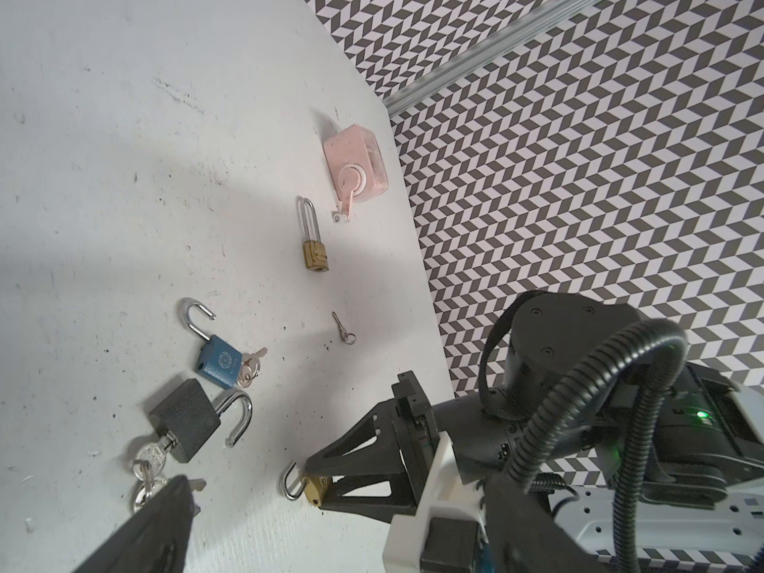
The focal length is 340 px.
From the camera's view, the small loose key located at 344,334 is on which side of the grey padlock located at 186,417: left or right? Answer: right
Excluding the object nearer the right edge of the view, which one remains, the small loose key located at 344,334 or the blue padlock located at 224,369? Answer: the blue padlock
Which direction, left or right, would a camera pan that heads toward the grey padlock located at 186,417? Answer: left
